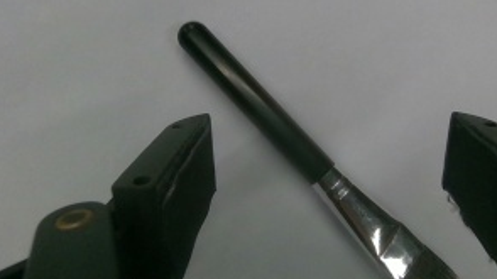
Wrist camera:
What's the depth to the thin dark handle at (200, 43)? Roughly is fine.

5 inches.

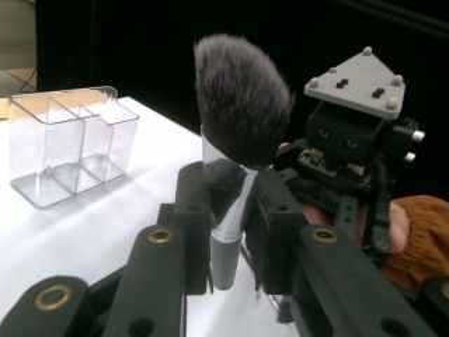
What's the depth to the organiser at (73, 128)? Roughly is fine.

11 inches.

